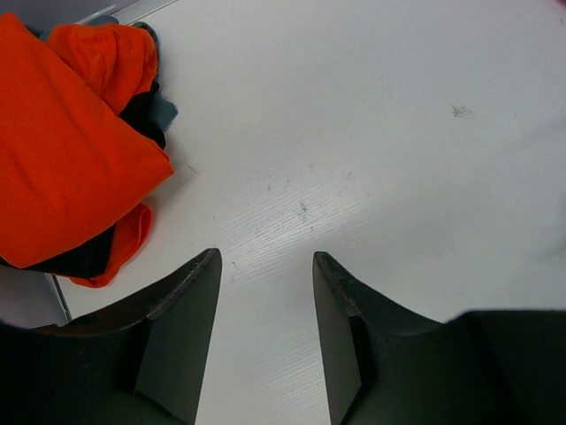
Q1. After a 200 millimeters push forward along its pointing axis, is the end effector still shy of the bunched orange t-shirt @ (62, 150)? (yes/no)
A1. No

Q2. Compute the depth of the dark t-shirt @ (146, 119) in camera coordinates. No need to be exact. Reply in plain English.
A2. The dark t-shirt @ (146, 119) has a depth from the camera of 359 millimeters.

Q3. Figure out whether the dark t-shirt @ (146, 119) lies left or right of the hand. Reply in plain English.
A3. To reach the dark t-shirt @ (146, 119), the hand has to go left.

